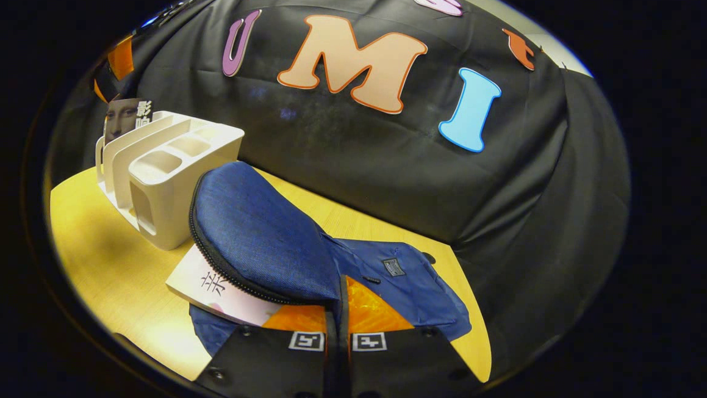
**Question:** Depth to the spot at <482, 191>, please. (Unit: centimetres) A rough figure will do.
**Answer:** The depth of the spot at <482, 191> is 56 centimetres.

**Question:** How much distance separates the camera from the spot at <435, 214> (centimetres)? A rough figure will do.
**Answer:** Looking through the camera, the spot at <435, 214> is about 62 centimetres away.

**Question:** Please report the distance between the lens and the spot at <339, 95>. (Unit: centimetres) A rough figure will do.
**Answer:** In this image, the depth of the spot at <339, 95> is roughly 48 centimetres.

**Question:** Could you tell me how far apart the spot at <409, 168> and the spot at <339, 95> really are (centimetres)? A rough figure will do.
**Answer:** From the spot at <409, 168> to the spot at <339, 95> it is 32 centimetres.

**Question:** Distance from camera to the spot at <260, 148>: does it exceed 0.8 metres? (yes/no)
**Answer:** No.

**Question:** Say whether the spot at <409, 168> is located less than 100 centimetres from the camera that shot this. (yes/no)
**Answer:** Yes.

